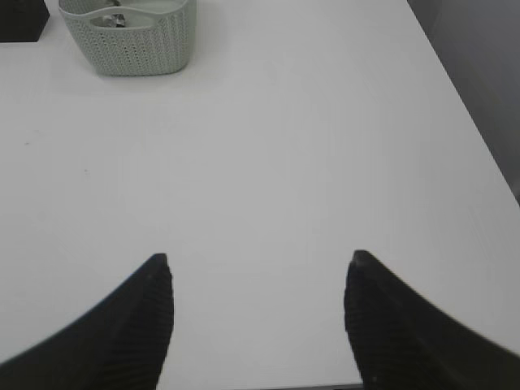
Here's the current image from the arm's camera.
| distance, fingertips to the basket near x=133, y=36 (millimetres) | 410 |
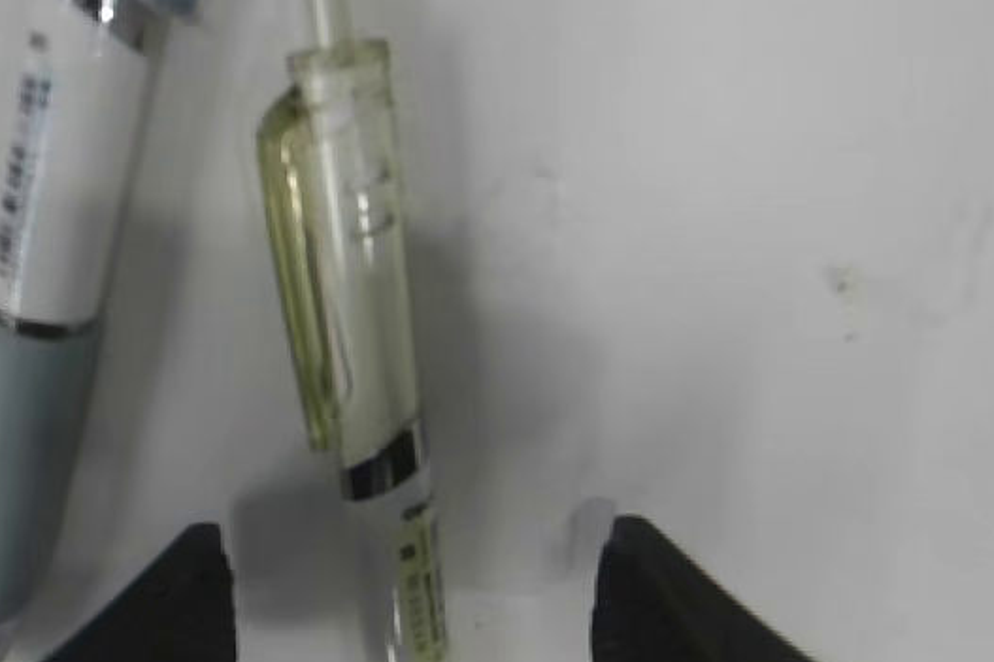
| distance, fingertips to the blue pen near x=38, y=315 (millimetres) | 54 |
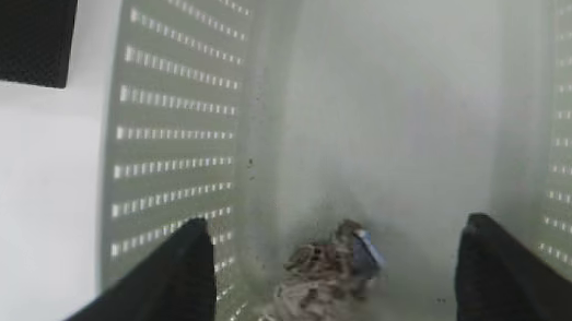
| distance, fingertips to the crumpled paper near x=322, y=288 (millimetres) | 110 |
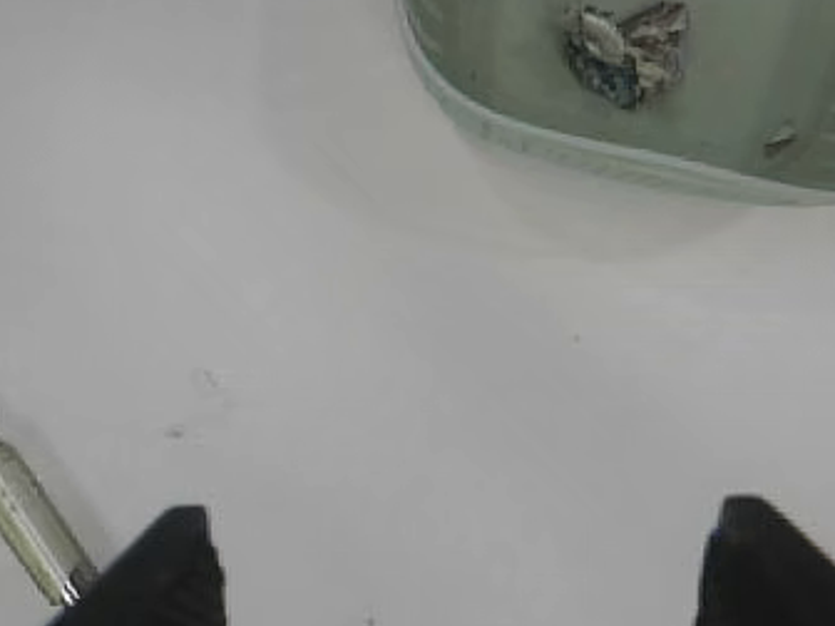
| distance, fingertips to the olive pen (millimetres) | 272 |
